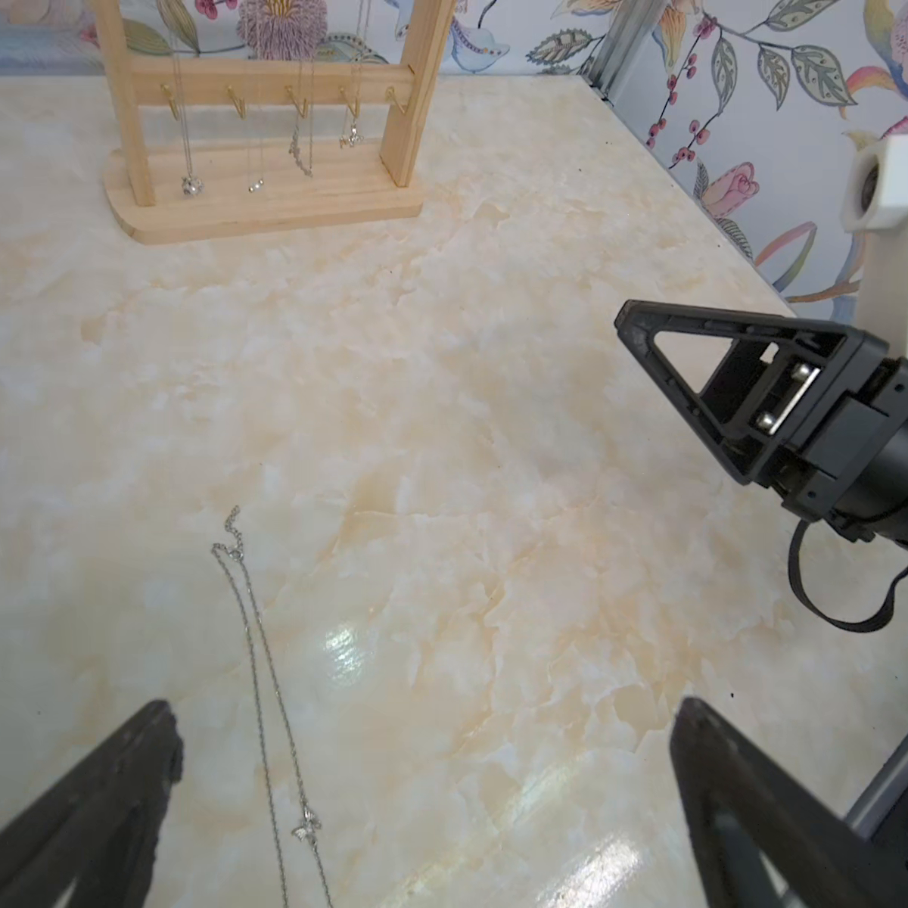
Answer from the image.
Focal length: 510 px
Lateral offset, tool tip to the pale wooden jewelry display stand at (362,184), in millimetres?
Should be 57 mm to the left.
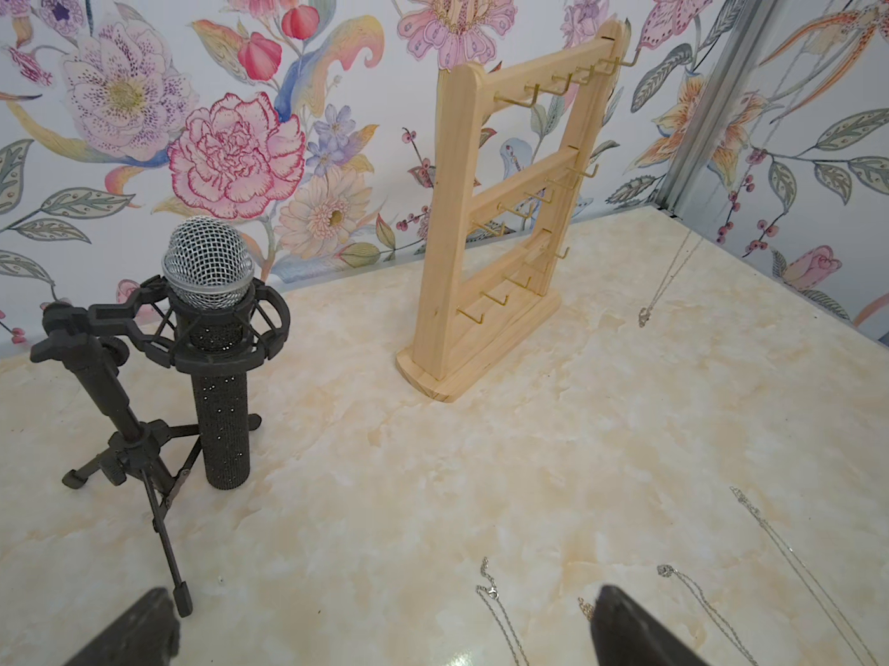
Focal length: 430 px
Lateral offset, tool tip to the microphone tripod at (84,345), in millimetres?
Should be 172 mm to the left.
